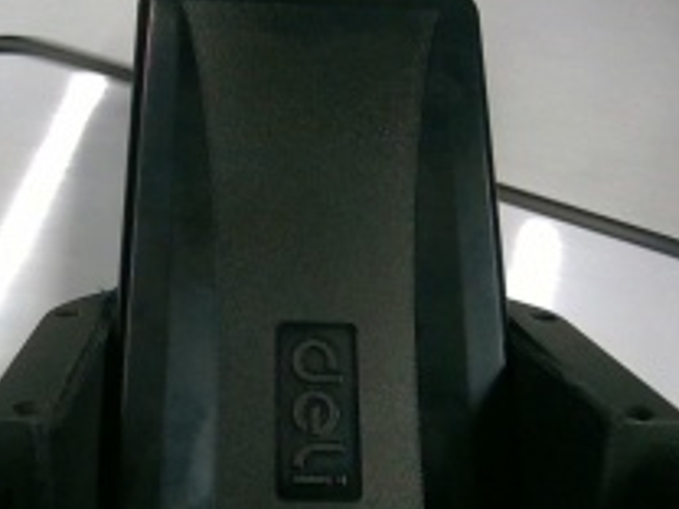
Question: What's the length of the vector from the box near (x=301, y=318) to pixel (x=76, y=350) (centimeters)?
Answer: 2.6 cm

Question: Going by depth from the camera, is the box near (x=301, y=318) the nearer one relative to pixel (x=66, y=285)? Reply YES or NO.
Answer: YES

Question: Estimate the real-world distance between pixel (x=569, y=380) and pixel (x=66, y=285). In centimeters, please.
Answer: 8.0 cm

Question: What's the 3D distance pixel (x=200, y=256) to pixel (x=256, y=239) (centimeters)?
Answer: 0.7 cm

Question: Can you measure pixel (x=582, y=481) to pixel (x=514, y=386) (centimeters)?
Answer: 1.5 cm

